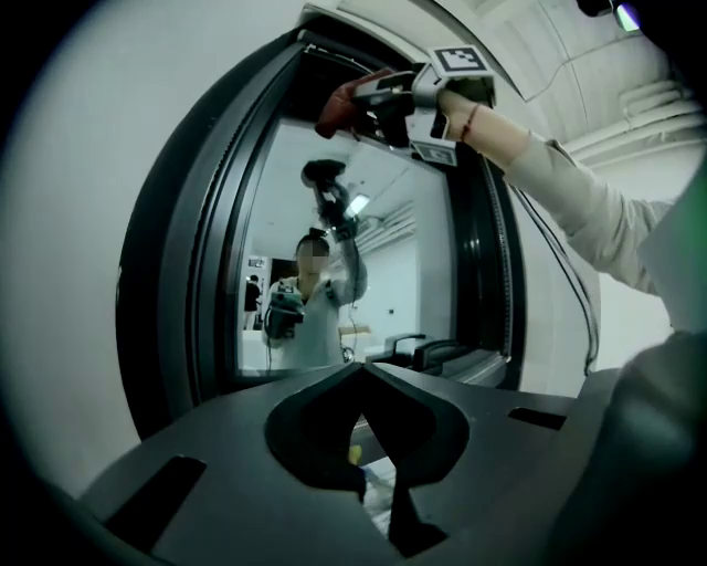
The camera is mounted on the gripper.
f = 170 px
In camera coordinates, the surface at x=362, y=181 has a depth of 2.11 metres.
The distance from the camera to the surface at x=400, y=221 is 2.68 metres.
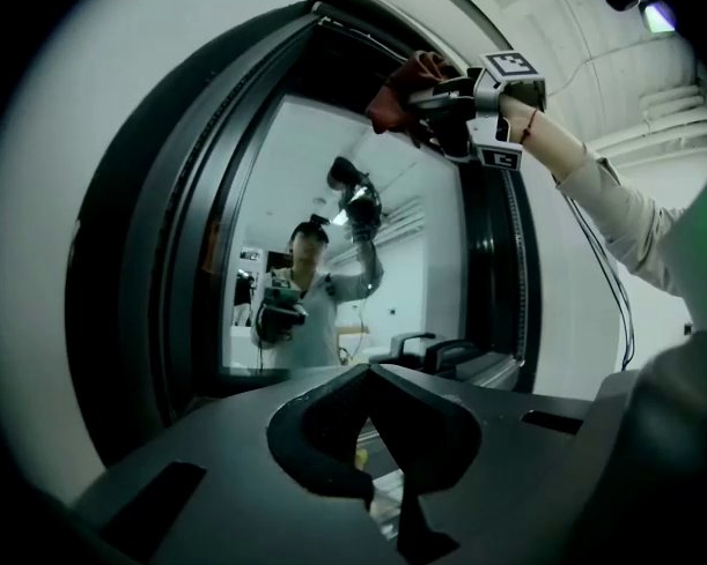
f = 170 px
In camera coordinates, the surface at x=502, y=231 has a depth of 0.41 metres.
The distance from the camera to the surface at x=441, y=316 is 0.64 metres.
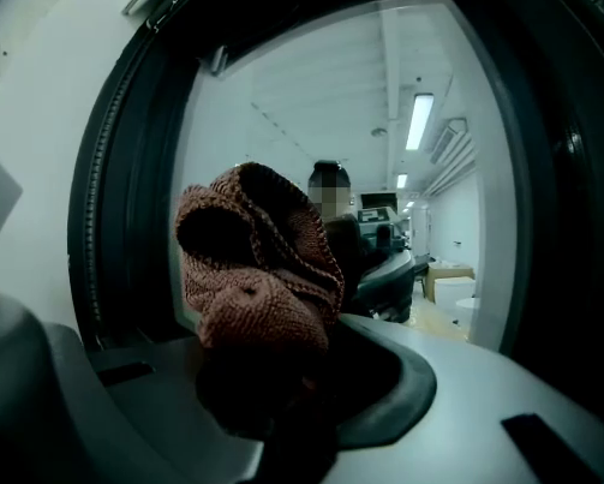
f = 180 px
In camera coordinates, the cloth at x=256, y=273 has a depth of 0.07 metres.
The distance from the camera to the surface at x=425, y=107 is 1.26 metres.
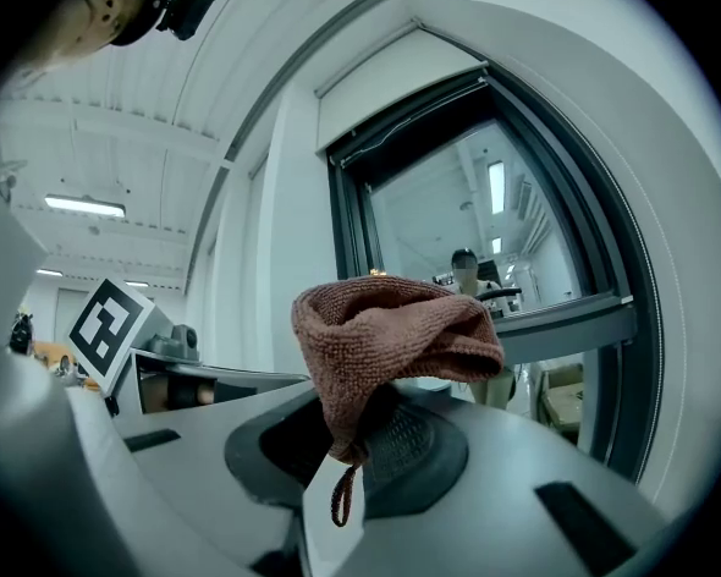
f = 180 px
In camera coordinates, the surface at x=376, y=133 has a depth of 0.61 metres.
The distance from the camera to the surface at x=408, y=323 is 0.08 metres.
